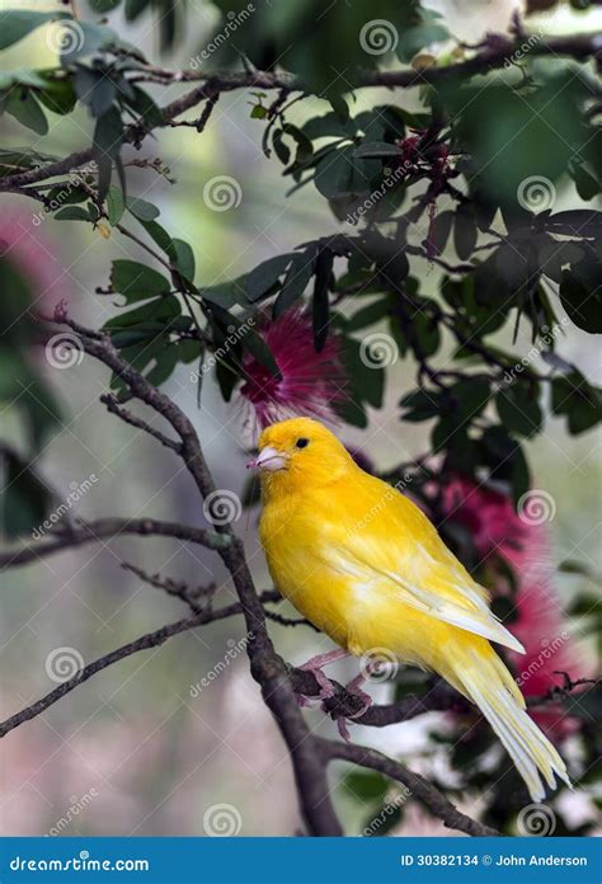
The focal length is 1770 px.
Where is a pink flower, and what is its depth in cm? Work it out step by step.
Location: (530, 592)
Edges: (481, 485), (573, 729)
Apparent size = sqrt((573 - 481)**2 + (729 - 485)**2) = 261 px
Physical size ~ 8.0 cm
Depth = focal length * physical size / apparent size = 1770 * 8.0 / 261 = 54.3 cm
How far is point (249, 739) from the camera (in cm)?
63.9
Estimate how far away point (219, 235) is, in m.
0.62
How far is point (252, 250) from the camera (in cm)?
63.7
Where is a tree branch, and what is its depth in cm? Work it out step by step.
Location: (245, 592)
Edges: (62, 310), (341, 832)
Apparent size = sqrt((341 - 62)**2 + (832 - 310)**2) = 592 px
Physical size ~ 14.2 cm
Depth = focal length * physical size / apparent size = 1770 * 14.2 / 592 = 42.5 cm
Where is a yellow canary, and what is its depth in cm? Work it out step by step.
Location: (385, 582)
Edges: (259, 441), (568, 780)
Apparent size = sqrt((568 - 259)**2 + (780 - 441)**2) = 459 px
Physical size ~ 12.6 cm
Depth = focal length * physical size / apparent size = 1770 * 12.6 / 459 = 48.6 cm
